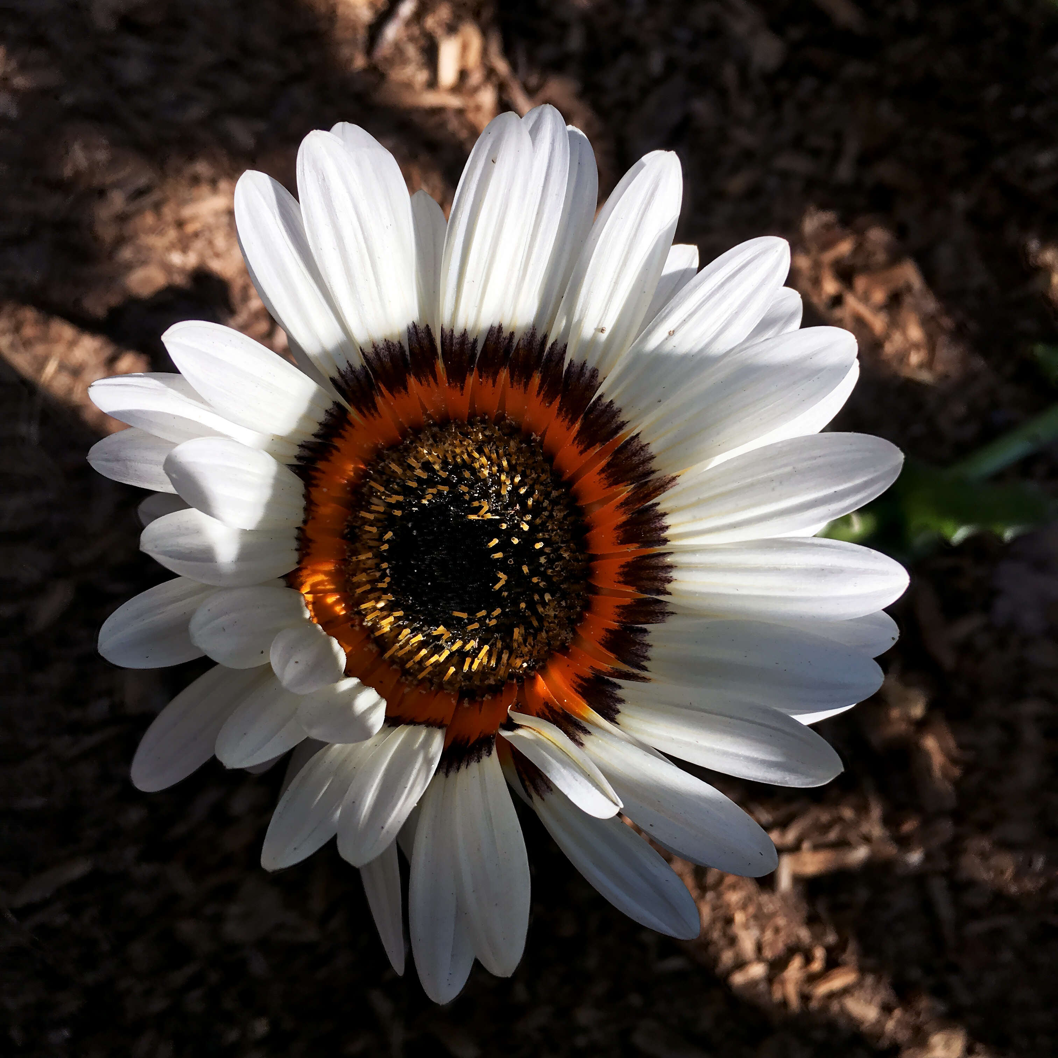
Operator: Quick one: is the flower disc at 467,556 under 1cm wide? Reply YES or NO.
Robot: NO.
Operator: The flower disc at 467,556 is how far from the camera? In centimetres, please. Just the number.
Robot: 12.0
